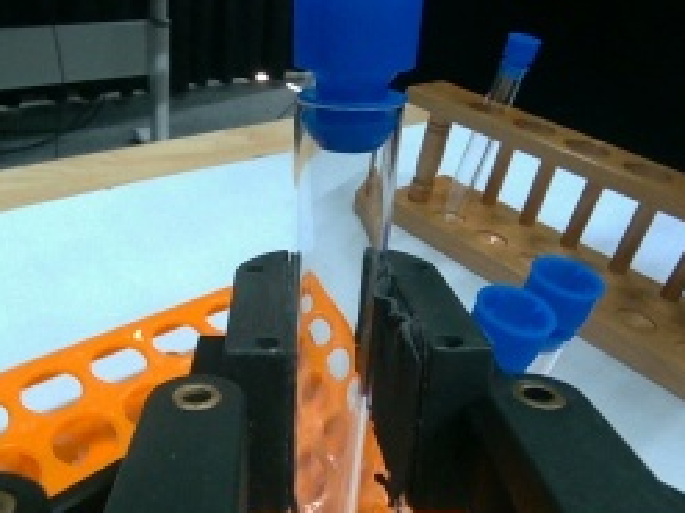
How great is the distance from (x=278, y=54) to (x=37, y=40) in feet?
4.05

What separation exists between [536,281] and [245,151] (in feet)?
1.32

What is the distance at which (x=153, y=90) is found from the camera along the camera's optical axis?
173.9 centimetres

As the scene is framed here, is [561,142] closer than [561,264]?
No

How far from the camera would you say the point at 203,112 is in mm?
2223

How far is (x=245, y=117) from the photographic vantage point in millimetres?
2239

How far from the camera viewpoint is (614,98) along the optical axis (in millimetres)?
1022

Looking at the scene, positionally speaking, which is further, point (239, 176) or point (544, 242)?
point (239, 176)

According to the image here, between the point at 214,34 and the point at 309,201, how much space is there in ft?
8.05

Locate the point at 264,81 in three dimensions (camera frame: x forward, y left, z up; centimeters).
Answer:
(261.3, 34.1, 75.3)

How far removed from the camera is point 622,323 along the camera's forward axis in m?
0.32

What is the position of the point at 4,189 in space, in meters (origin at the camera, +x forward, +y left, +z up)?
(0.396, 0.235, 0.047)

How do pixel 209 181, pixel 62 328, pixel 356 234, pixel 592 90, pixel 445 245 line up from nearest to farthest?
pixel 356 234
pixel 62 328
pixel 445 245
pixel 209 181
pixel 592 90

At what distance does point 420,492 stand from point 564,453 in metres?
0.02

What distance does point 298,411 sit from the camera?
8.7 centimetres

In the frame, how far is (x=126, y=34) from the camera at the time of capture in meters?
1.65

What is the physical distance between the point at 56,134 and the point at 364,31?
206.0cm

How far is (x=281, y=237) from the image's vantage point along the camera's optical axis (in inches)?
14.36

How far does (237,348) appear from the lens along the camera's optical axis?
0.07 meters

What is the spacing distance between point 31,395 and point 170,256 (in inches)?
4.63

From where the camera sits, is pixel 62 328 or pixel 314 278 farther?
pixel 62 328

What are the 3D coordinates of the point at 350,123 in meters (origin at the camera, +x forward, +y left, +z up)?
(0.068, -0.001, 0.015)

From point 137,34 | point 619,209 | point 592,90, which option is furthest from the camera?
point 137,34
